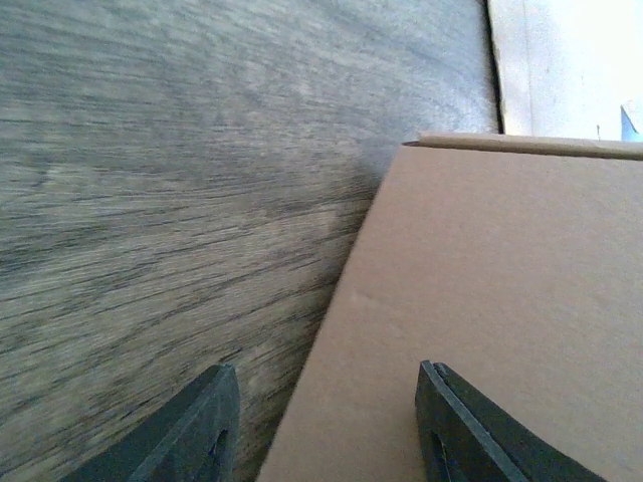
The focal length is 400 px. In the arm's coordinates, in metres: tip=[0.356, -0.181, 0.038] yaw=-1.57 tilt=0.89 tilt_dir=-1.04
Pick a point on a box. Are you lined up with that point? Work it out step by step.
Box: pixel (494, 266)
Spot straight below the gripper: (251, 360)
Gap right in the picture ≈ 0.045 m
Gap up in the picture ≈ 0.027 m
Picture right, in the arm's axes = (cos(yaw), sin(yaw)) = (cos(-1.57), sin(-1.57)) = (0.001, -1.000)
Picture up, in the arm's axes = (-sin(yaw), cos(yaw)) = (1.000, 0.001)
Move = gap right × picture right + gap up × picture up = 0.045 × (0.001, -1.000) + 0.027 × (1.000, 0.001) = (0.027, -0.045) m
Goal = tip + move = (0.356, -0.181) + (0.027, -0.045) = (0.383, -0.226) m
Length of the move = √(0.027² + (-0.045)²) = 0.052 m
Lined up (within 0.02 m)? 0.052 ≥ 0.02, so no
